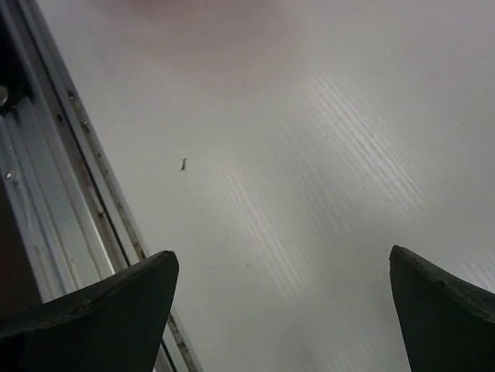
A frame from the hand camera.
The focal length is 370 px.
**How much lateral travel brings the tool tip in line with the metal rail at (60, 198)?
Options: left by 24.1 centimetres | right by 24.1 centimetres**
left by 24.1 centimetres

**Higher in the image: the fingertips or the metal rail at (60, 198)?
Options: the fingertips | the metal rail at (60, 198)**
the metal rail at (60, 198)

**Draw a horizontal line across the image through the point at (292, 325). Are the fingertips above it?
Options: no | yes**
yes

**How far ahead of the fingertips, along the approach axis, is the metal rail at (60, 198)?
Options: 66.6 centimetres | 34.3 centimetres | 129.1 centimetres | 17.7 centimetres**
17.7 centimetres

